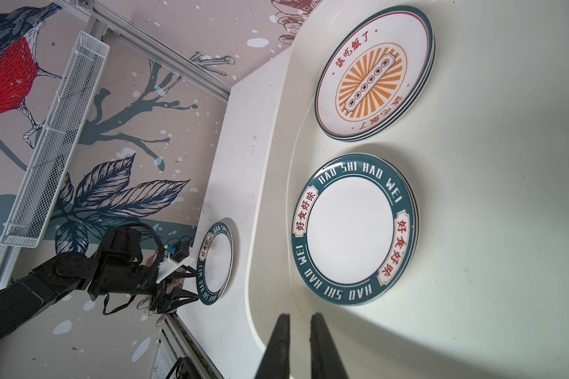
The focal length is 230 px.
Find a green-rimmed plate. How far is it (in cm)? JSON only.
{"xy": [352, 229], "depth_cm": 29.4}
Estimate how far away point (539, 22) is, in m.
0.207
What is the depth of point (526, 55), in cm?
21.0
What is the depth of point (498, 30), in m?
0.234
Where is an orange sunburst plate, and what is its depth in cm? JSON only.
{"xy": [374, 74], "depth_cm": 32.0}
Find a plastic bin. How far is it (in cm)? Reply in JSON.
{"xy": [499, 206], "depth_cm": 20.3}
